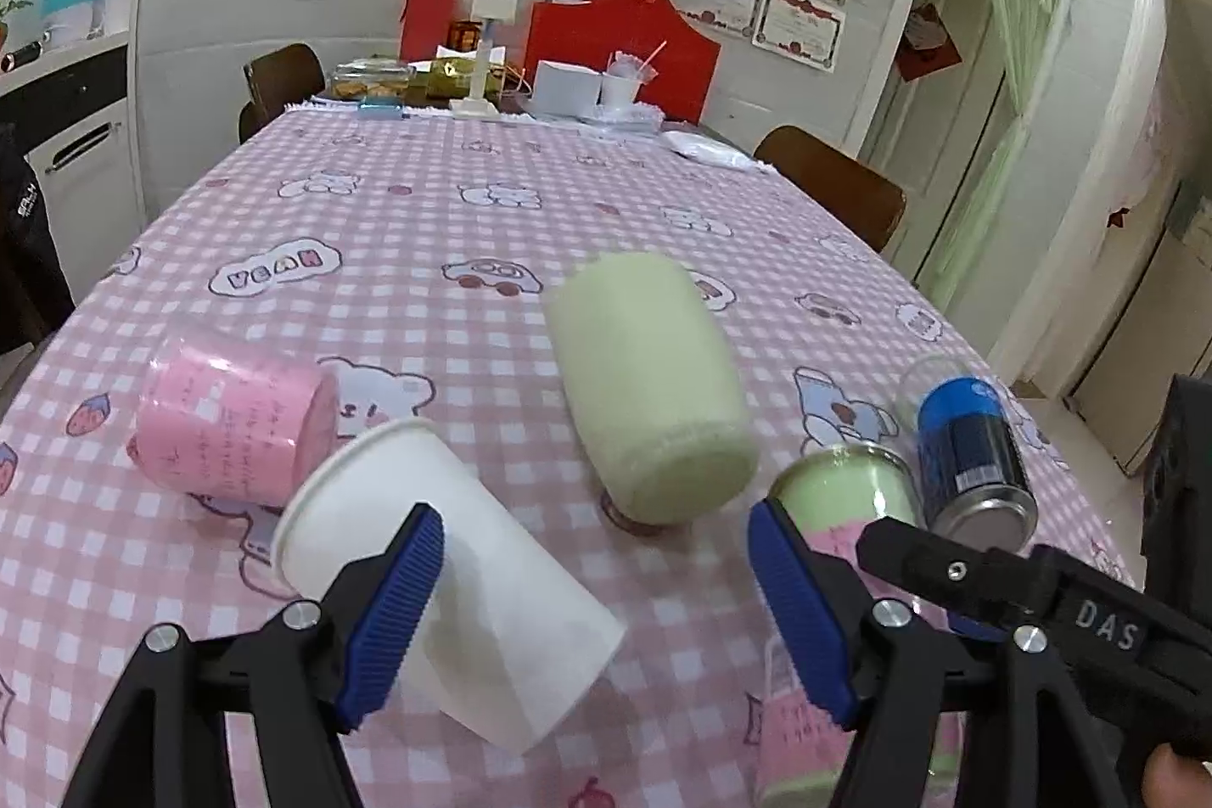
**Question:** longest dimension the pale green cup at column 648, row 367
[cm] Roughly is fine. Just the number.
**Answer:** 12

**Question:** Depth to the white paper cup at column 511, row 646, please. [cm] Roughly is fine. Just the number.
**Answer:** 11

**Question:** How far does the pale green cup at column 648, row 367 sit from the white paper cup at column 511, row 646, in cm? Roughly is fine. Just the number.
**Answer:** 12

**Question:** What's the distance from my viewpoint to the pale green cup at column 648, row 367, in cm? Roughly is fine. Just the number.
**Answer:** 20

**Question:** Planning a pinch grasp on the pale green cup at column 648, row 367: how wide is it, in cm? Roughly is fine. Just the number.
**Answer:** 7

